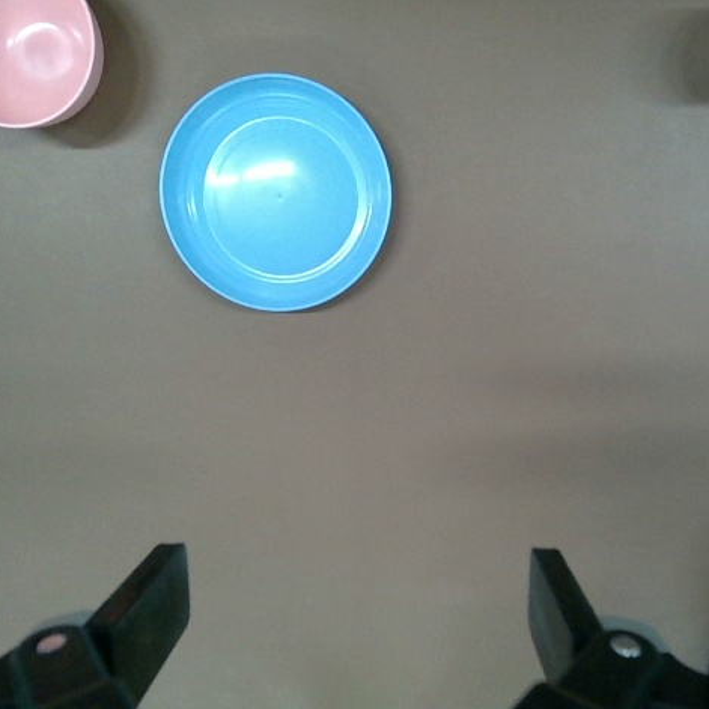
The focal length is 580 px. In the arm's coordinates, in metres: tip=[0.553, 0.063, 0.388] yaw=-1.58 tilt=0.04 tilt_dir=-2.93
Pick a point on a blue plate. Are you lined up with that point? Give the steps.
Blue plate: pixel (276, 191)
Where the gripper would land: (383, 350)
Error right in the image ~ -0.092 m
Error up in the image ~ 0.145 m
Image right, in the arm's axes = (cos(yaw), sin(yaw)) = (cos(-1.58), sin(-1.58)) = (-0.009, -1.000)
Image up, in the arm's axes = (-sin(yaw), cos(yaw)) = (1.000, -0.009)
Move = error right * image right + error up * image up = -0.092 * (-0.009, -1.000) + 0.145 * (1.000, -0.009) = (0.146, 0.091) m
Goal = tip + move = (0.553, 0.063) + (0.146, 0.091) = (0.699, 0.154) m
Distance to move = sqrt(0.146**2 + 0.091**2) = 0.172 m
Lined up (within 0.02 m)? 0.172 >= 0.02, so no
